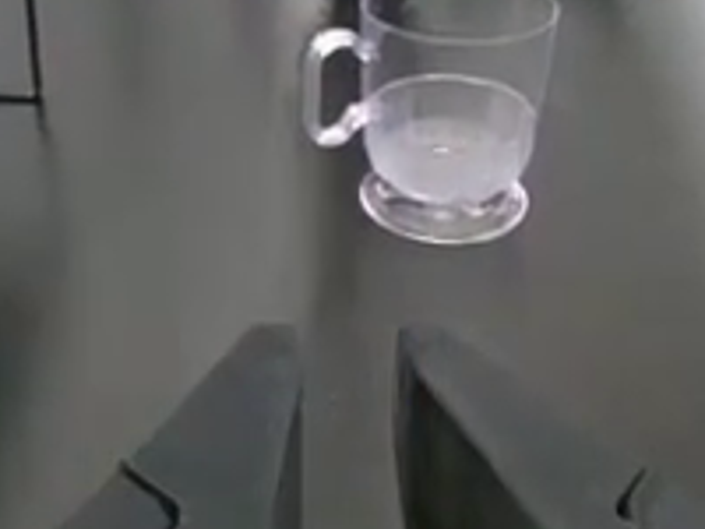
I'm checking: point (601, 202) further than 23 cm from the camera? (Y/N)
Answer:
Y
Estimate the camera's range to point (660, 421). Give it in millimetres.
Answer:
I'd say 365 mm.
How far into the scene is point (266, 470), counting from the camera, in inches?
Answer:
Roughly 3.0 in from the viewpoint.
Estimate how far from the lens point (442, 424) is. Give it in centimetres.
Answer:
About 8.8 cm from the camera.
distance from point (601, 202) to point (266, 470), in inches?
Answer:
Roughly 16.2 in in a straight line.
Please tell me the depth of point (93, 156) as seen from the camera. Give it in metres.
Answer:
Point (93, 156) sits about 0.488 m away.
